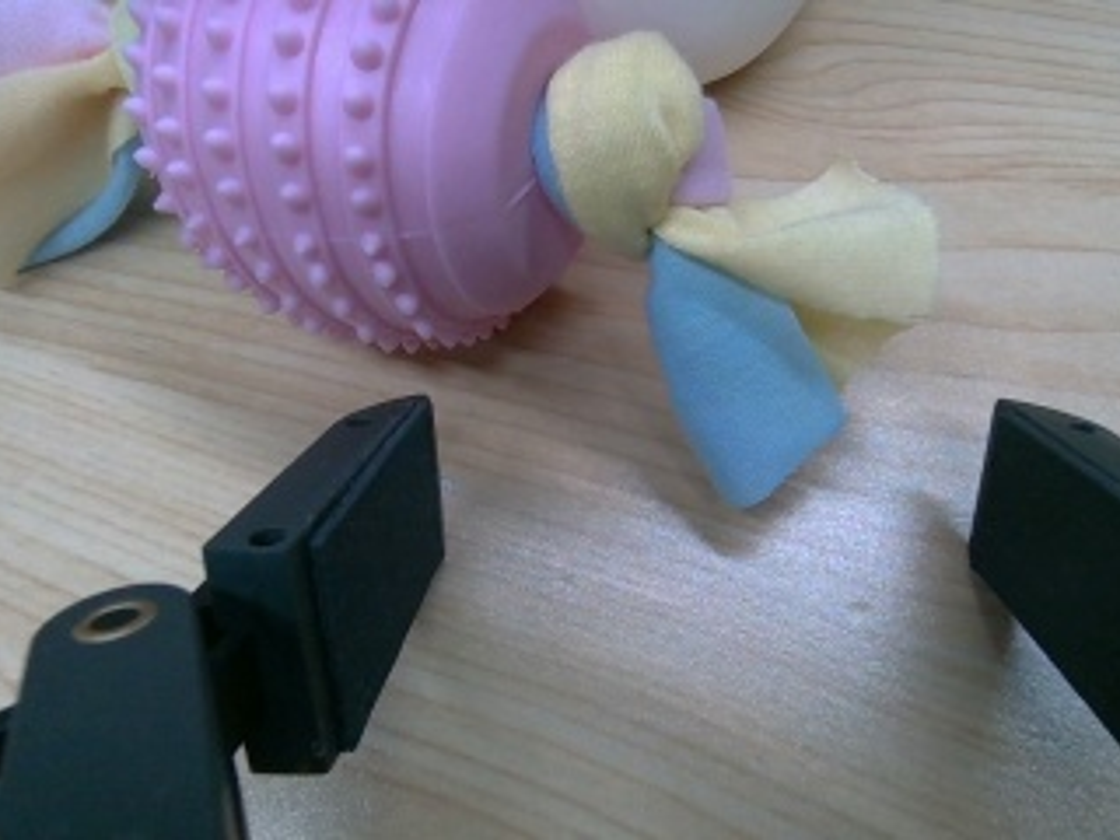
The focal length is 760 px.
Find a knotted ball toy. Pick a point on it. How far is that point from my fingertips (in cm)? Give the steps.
Where the fingertips would meet: pixel (705, 478), depth ≈ 11.2 cm
Knotted ball toy: pixel (393, 148), depth ≈ 7.6 cm
Ahead = object depth − fingertip depth = 7.6 − 11.2 = -3.6 cm
Right of the fingertips ≈ -3.4 cm
Down from the fingertips ≈ -3.6 cm
Distance = √(ahead² + right² + down²) = √((-3.6)² + (-3.4)² + (-3.6)²) = 6.1 cm
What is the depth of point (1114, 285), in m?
0.124
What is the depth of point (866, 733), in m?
0.092
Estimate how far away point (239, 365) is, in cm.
11.6
